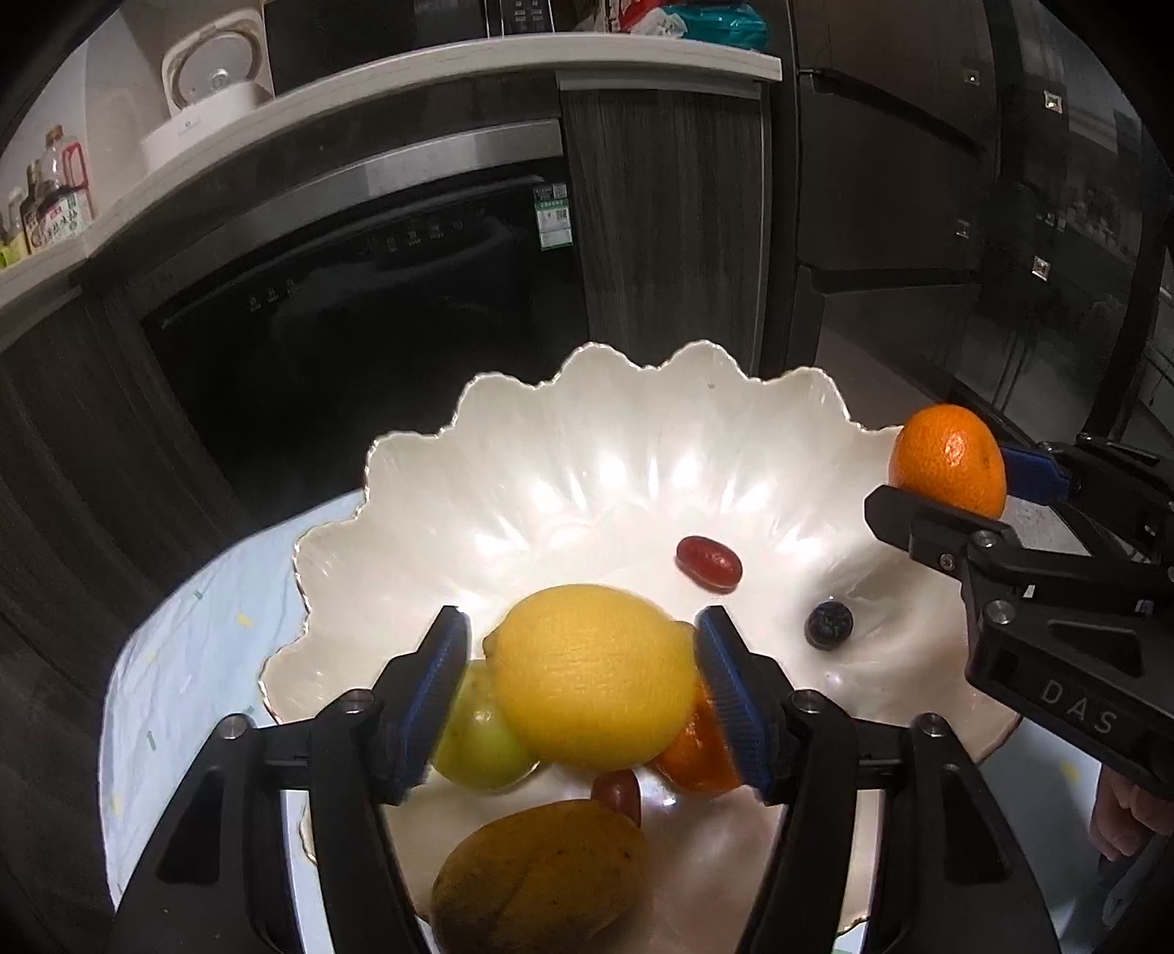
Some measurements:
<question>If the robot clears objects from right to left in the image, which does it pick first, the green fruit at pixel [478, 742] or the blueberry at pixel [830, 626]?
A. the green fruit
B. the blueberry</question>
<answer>B</answer>
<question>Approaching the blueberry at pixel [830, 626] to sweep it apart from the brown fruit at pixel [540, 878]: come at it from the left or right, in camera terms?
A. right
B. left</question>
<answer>B</answer>
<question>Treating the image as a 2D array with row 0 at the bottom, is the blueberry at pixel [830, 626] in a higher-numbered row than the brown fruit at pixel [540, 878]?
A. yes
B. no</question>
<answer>A</answer>
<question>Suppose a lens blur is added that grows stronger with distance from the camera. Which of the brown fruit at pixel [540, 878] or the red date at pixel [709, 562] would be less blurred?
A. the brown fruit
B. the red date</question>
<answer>A</answer>
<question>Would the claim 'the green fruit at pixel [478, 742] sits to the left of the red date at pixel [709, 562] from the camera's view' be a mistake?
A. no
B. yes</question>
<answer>A</answer>
